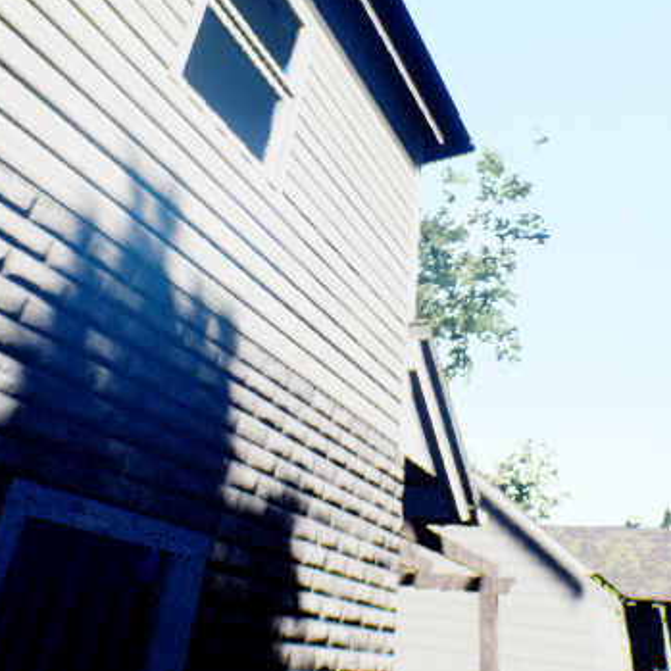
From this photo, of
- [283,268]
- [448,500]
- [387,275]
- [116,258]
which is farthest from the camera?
[448,500]

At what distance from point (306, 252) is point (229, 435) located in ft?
4.38

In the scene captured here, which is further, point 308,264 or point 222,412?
point 308,264

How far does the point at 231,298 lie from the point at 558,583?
2845 centimetres

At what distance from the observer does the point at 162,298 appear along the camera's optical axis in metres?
2.77

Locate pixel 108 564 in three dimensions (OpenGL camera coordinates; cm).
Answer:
(-100, -97, -291)

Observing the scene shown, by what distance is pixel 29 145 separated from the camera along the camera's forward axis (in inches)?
87.4

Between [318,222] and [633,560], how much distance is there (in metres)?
40.0

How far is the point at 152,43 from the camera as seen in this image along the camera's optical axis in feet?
9.25

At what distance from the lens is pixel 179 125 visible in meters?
2.95

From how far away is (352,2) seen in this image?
482cm

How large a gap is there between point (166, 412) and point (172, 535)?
0.49m

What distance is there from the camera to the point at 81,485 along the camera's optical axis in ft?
7.73

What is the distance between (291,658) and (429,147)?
4.81 meters

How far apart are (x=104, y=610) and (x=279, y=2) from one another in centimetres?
379

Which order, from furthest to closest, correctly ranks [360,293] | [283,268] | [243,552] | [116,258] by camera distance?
[360,293] → [283,268] → [243,552] → [116,258]

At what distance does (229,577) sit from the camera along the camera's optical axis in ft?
9.95

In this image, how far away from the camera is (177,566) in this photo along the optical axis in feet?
9.44

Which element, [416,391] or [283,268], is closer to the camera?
[283,268]

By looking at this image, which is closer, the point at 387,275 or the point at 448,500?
the point at 387,275

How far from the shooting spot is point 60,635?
8.57ft

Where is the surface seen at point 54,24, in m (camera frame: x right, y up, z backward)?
(-1.14, 1.26, -2.34)

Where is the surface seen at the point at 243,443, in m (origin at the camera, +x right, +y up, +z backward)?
(-0.46, -0.51, -3.20)
